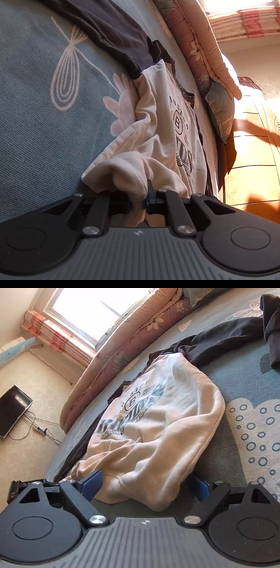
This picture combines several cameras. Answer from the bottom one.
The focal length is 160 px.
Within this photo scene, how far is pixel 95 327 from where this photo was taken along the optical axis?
232.0 centimetres

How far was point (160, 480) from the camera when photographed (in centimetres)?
12.8

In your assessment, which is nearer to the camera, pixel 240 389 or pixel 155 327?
pixel 240 389

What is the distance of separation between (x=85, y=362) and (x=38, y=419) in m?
1.285

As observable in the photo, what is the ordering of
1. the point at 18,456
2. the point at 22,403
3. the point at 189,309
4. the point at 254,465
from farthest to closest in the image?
the point at 22,403 → the point at 18,456 → the point at 189,309 → the point at 254,465

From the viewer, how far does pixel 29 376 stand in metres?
2.062

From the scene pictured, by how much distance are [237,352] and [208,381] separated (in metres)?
0.095

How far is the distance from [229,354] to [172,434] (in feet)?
0.605

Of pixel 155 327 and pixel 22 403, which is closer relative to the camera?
pixel 155 327

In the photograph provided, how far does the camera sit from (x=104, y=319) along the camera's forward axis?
2203 mm

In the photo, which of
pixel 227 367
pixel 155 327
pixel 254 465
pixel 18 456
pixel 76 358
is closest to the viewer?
pixel 254 465

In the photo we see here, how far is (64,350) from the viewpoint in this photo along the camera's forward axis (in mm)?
2412

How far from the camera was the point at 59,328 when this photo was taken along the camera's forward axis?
6.992ft

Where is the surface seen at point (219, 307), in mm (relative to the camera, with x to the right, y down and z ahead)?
(272, -431, 394)

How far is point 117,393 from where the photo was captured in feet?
1.926

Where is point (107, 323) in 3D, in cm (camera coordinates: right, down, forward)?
(-55.4, -175.9, 225.8)

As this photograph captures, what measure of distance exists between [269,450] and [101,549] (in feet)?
0.443

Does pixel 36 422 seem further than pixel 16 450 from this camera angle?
Yes

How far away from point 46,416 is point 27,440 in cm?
48.6

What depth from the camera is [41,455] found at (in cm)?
176.1

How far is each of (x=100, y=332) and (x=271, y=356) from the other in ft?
9.478

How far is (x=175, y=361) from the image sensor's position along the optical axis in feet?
0.916

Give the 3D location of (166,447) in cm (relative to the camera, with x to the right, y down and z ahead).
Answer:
(2.3, 1.7, 13.9)
